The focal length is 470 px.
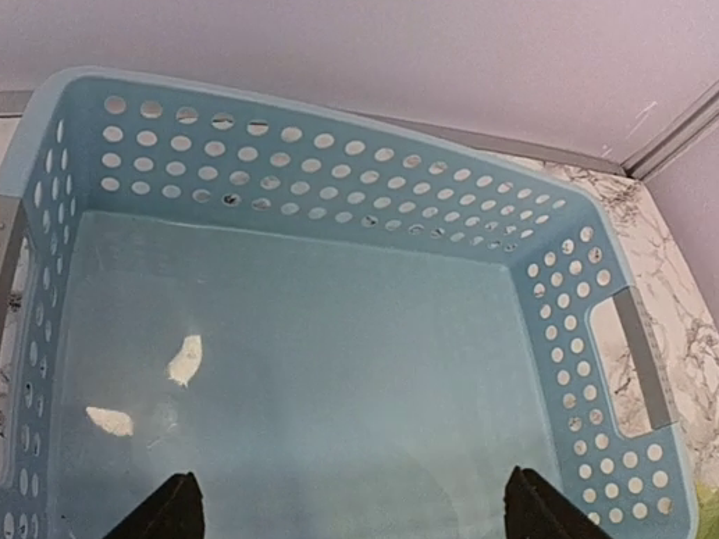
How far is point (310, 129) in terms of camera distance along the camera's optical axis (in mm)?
193

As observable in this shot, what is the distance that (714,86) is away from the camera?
1.479 feet

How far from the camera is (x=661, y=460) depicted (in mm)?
195

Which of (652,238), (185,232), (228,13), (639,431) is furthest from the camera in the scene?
(652,238)

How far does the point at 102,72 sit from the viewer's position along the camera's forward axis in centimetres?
14.7

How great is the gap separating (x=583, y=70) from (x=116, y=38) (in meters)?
0.39

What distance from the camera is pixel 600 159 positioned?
1.751ft

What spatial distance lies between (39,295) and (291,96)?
0.24 meters

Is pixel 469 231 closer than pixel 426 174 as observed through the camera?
No

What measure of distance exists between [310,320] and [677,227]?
22.22 inches

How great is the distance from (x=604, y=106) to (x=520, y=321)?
0.976ft

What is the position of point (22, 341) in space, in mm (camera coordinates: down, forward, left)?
(24, 125, 109)

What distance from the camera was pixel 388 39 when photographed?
301 mm

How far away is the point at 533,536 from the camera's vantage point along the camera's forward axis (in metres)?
0.08

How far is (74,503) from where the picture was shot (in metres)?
0.14

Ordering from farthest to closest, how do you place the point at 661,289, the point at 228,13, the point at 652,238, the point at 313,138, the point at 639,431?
the point at 652,238 → the point at 661,289 → the point at 639,431 → the point at 228,13 → the point at 313,138

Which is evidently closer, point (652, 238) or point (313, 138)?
point (313, 138)

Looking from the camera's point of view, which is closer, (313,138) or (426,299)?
(313,138)

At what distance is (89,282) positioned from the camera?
0.617 feet

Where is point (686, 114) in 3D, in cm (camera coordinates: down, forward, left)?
(-19.9, 49.3, -43.1)

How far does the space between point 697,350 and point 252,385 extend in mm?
467

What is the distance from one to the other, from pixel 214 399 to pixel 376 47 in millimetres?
251

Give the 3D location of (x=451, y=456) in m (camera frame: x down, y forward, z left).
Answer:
(0.098, 0.230, -0.048)
